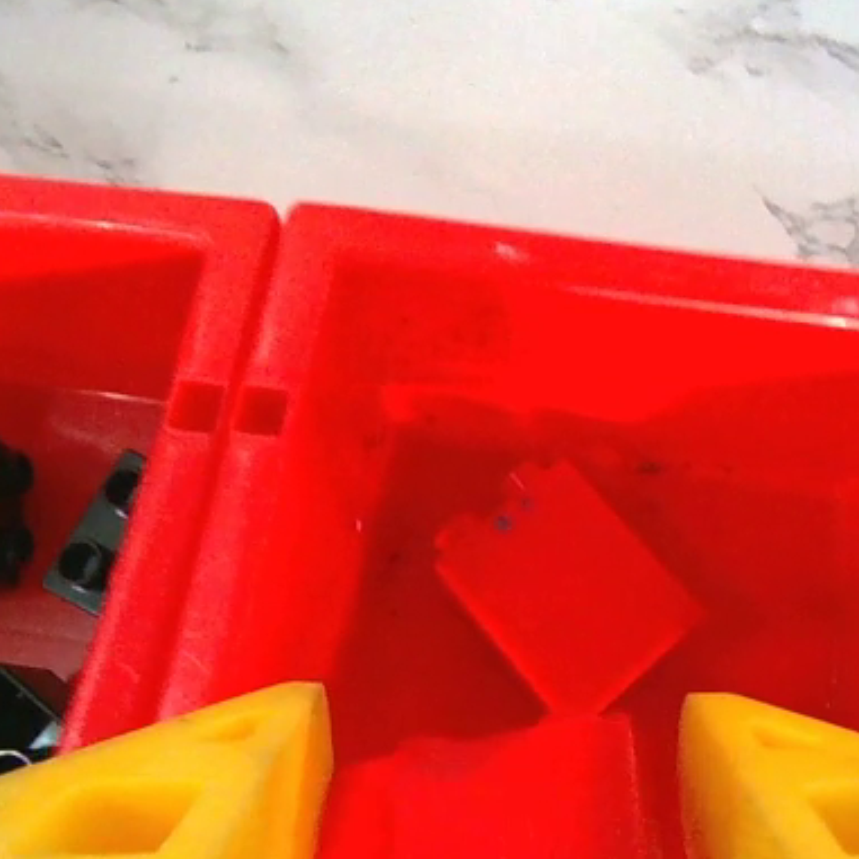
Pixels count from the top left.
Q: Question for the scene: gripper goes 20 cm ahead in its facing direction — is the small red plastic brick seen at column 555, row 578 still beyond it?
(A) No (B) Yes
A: A
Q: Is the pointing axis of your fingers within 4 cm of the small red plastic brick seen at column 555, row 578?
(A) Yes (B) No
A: A
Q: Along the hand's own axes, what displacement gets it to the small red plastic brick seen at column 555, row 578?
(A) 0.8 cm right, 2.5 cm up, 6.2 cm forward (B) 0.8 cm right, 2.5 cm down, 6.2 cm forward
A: B
